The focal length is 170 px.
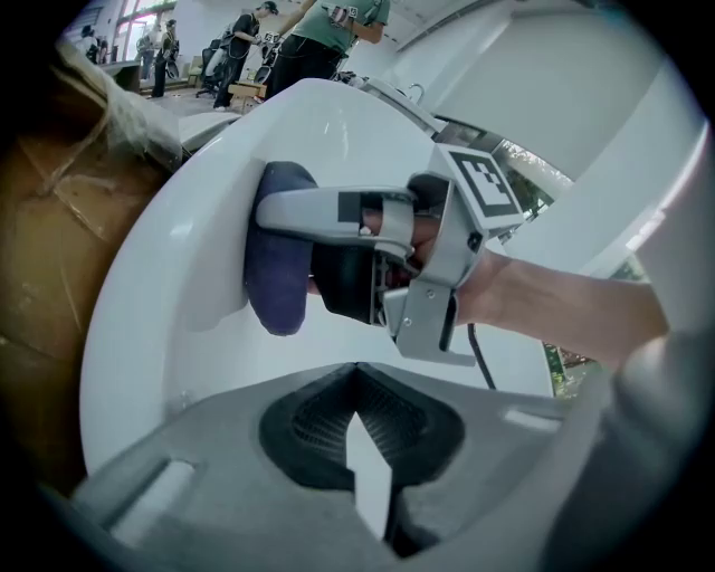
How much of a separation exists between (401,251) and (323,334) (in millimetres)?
436

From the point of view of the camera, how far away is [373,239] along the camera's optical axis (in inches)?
4.41

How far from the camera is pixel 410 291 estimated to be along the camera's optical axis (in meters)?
0.111

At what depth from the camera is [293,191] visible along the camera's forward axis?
0.110m

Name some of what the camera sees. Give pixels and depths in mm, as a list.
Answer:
- cloth (278, 280): 120 mm

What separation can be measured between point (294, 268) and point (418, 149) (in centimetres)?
88.6

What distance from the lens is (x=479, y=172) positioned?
10.3 cm

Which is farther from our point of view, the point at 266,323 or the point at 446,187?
the point at 266,323

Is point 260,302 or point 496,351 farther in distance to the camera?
point 496,351

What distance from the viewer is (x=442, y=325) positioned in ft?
0.361

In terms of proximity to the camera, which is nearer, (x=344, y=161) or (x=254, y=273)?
(x=254, y=273)

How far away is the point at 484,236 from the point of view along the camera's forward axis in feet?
0.312

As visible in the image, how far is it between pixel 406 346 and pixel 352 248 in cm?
8.3

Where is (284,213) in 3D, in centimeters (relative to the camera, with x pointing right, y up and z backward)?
(-5.2, 4.9, -11.0)

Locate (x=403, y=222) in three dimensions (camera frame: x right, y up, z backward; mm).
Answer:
(31, 40, -110)

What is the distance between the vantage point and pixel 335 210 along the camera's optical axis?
4.20 inches

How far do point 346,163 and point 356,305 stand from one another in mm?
738

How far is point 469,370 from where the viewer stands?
372mm
